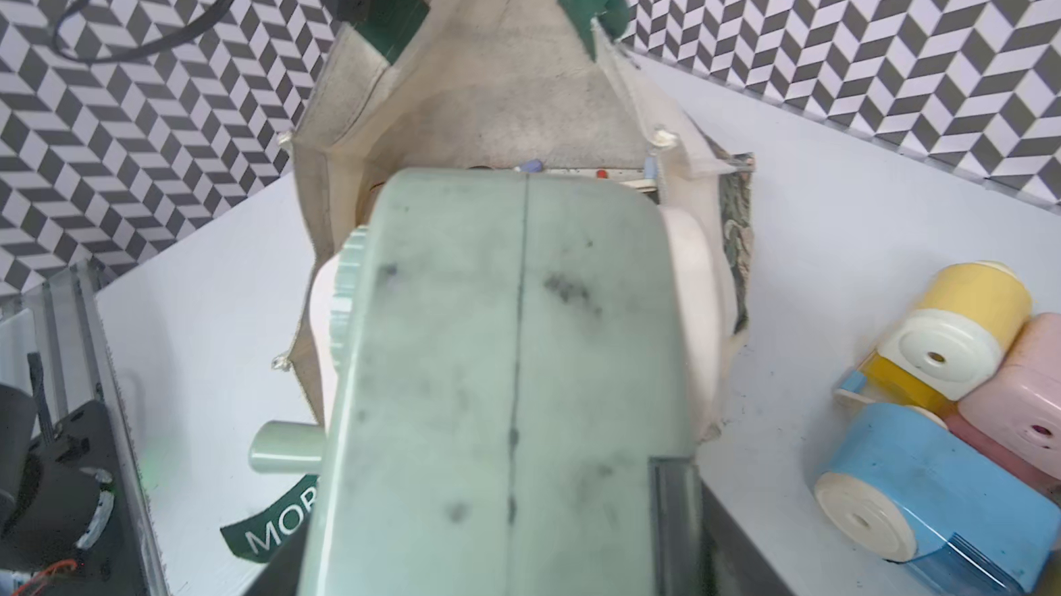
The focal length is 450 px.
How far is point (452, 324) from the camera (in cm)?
7.7
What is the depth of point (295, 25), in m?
0.58
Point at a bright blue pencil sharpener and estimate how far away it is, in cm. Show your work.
Pixel: (926, 504)
Edges: (902, 564), (979, 452)
Apparent size = √((979 − 902)² + (564 − 452)²) = 136 px
True size ≈ 6.8 cm
Depth = focal length × true size / apparent size = 450 × 6.8 / 136 = 22.5 cm
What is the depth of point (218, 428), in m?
0.38
